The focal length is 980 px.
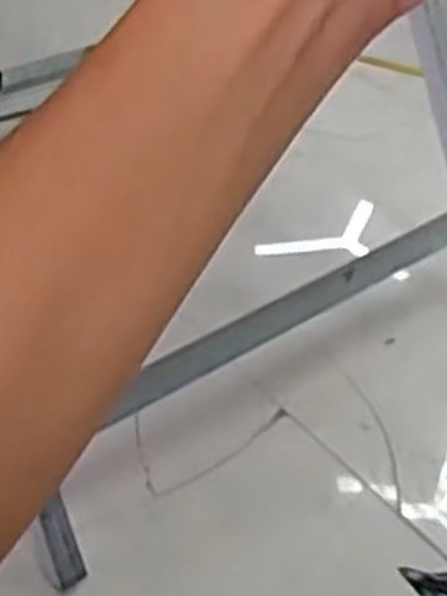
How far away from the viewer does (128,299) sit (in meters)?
0.228

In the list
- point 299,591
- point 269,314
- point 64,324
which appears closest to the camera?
point 64,324

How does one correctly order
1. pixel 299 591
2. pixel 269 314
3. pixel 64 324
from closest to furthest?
pixel 64 324
pixel 299 591
pixel 269 314

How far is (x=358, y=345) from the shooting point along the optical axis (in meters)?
1.060

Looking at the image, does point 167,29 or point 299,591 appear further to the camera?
point 299,591

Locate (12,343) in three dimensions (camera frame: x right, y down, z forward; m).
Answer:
(-0.047, 0.010, 0.215)

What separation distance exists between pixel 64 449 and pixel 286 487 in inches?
27.47

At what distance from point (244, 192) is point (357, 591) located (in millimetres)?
645

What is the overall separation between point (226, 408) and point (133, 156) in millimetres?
759

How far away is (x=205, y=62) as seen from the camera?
218 millimetres

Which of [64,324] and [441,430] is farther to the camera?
[441,430]

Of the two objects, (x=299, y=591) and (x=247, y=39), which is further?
(x=299, y=591)

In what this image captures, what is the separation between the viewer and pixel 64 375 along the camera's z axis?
0.225m

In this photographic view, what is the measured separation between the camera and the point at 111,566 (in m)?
0.809

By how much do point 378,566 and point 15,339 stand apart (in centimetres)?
69.1

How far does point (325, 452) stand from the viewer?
0.948 meters

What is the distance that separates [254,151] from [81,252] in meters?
0.051

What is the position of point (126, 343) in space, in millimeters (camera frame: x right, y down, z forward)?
(-23, 11, 235)

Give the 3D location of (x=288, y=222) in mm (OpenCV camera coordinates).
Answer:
(74, -89, 1160)

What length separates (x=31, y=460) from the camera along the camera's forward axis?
229mm

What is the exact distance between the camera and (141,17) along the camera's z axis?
224mm

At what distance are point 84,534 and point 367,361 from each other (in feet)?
1.189

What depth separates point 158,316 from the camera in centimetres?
24.0
